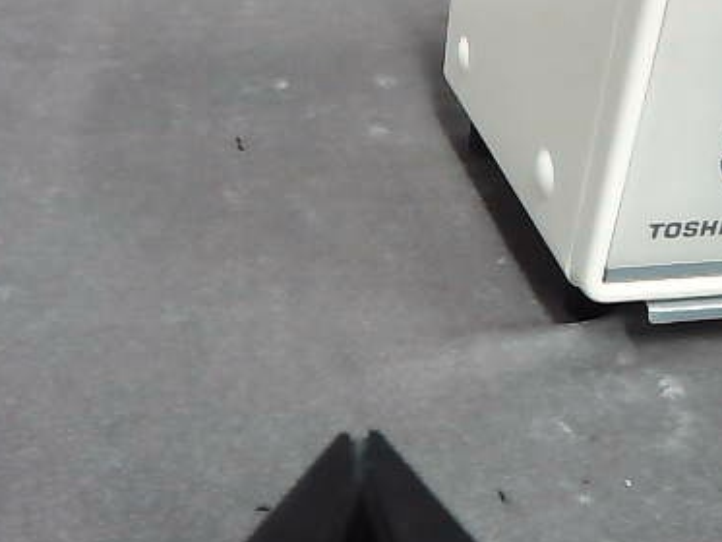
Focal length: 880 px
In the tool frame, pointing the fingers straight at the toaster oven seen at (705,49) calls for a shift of 4.0 inches to the right and 1.3 inches up.
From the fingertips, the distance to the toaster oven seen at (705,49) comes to 7.7 inches.
